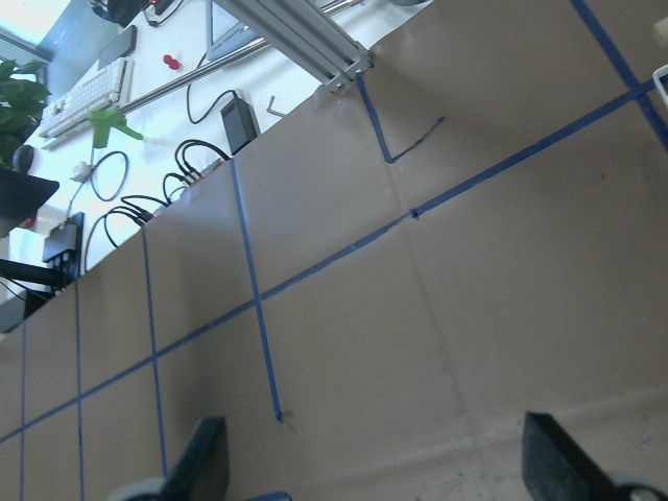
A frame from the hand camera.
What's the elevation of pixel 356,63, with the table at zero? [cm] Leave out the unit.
2.7
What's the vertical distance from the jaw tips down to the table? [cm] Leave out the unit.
31.9
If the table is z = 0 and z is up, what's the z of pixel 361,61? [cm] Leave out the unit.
2.5
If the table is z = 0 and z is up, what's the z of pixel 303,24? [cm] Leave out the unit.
11.8
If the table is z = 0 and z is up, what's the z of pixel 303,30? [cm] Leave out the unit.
11.3
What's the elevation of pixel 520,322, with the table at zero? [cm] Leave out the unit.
0.0
